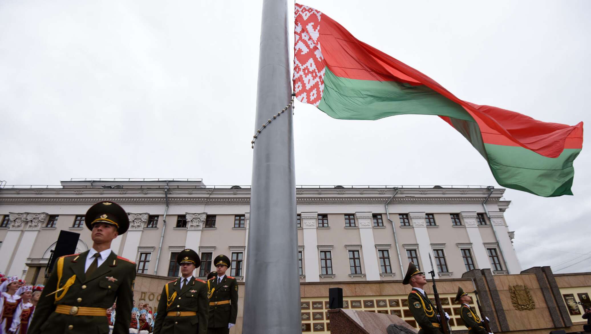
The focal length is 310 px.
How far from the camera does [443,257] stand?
81.4 ft

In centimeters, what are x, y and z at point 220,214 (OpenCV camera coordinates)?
(-630, 395, 2548)

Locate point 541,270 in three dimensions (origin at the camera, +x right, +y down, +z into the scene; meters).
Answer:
(14.46, 6.09, 17.92)

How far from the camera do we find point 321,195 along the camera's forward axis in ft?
86.8

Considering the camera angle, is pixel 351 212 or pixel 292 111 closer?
pixel 292 111

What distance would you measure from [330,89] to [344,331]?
5505 mm

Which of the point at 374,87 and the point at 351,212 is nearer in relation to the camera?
the point at 374,87

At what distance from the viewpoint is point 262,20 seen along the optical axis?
16.8 ft

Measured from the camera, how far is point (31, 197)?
25656 mm

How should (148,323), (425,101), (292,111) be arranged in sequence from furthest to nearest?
(148,323) > (425,101) > (292,111)

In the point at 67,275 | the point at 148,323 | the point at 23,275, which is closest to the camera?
the point at 67,275

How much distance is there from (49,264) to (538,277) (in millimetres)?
22788

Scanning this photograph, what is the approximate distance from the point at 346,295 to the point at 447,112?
12.3m

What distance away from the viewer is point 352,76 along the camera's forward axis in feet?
23.5

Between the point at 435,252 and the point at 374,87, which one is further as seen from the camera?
the point at 435,252

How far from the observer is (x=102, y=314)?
9.30 ft

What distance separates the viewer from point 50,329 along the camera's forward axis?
2.54 meters

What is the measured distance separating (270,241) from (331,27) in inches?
231

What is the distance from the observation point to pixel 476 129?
22.1 ft

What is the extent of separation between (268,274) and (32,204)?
31.3 meters

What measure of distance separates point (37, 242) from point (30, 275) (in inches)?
617

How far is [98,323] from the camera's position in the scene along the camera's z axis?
2742 mm

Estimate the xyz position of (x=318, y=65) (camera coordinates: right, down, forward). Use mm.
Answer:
(507, -2247, 6738)
